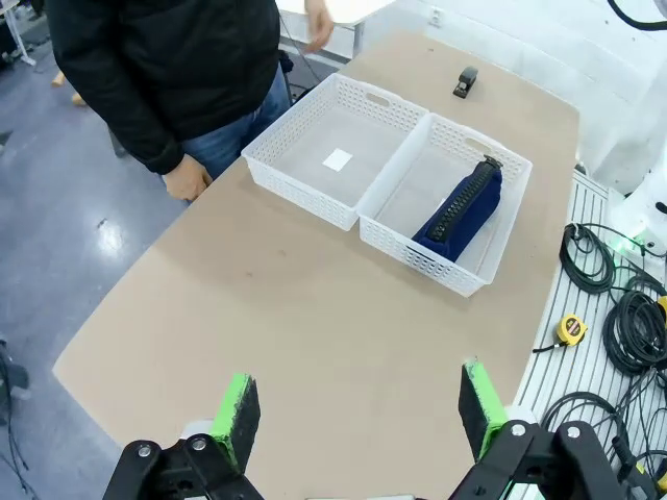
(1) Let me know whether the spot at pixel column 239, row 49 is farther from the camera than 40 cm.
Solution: Yes.
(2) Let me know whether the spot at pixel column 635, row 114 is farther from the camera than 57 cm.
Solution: Yes.
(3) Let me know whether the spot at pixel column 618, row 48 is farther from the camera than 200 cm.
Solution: No.
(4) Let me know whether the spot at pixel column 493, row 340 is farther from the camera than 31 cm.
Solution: Yes.
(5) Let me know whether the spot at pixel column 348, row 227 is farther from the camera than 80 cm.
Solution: No.
